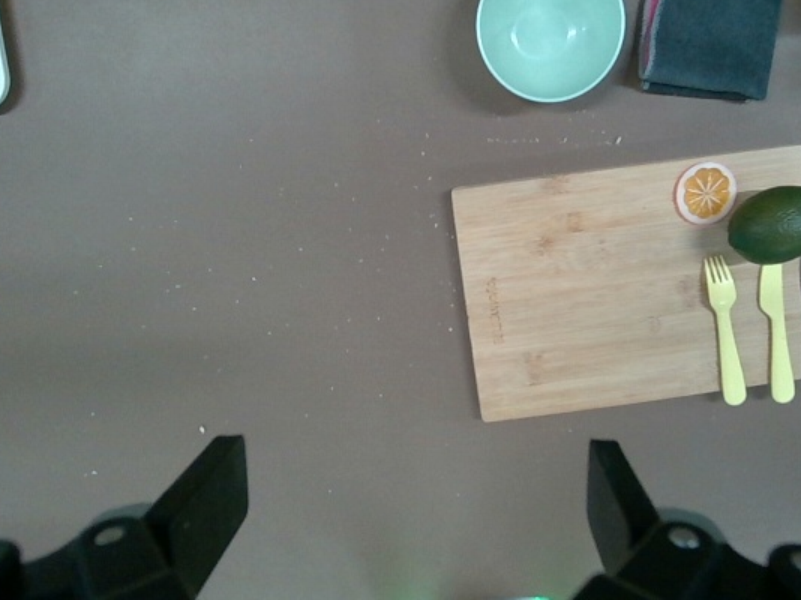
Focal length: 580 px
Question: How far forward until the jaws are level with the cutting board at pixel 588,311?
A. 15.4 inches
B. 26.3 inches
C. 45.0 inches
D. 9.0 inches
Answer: A

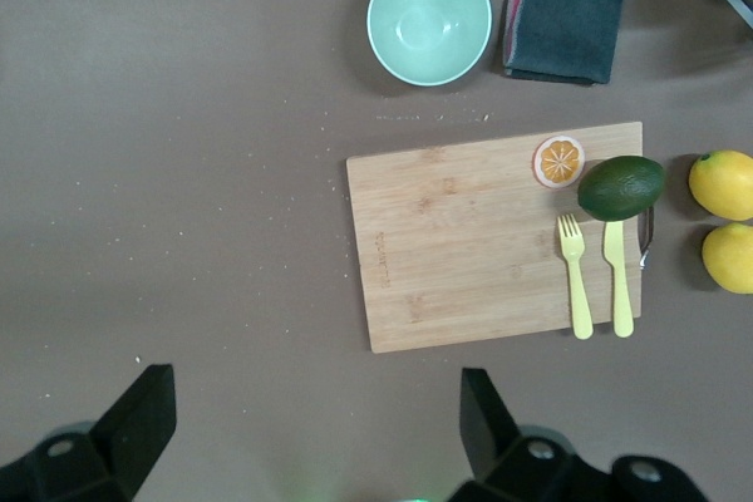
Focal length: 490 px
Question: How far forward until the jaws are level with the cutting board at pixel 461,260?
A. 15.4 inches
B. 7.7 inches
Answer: A

